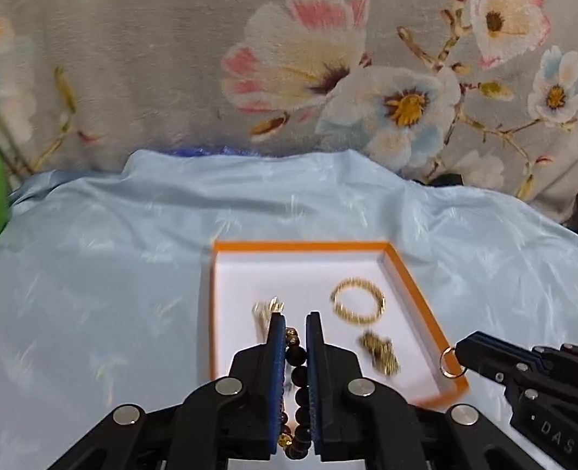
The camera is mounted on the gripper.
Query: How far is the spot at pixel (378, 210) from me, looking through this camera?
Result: 43.6 centimetres.
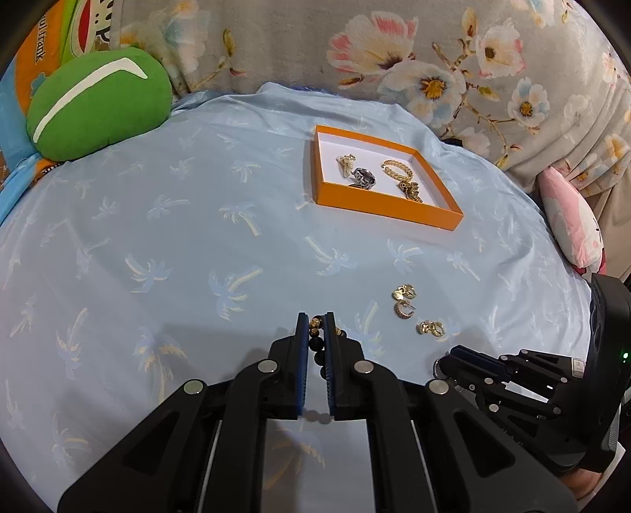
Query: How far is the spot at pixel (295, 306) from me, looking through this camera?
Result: 18.2 centimetres.
